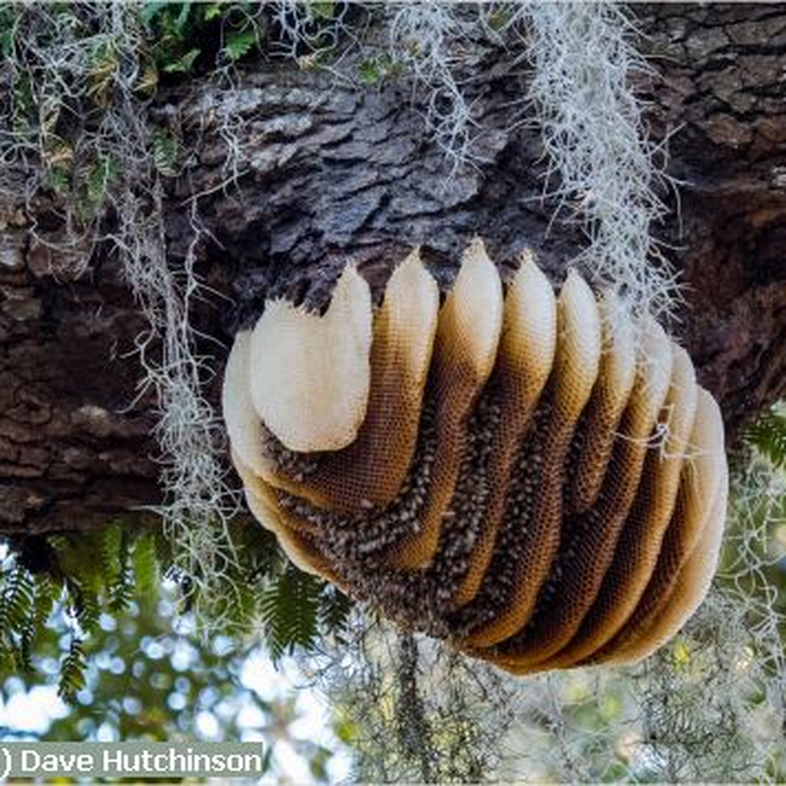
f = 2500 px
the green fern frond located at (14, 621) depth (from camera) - 192 centimeters.
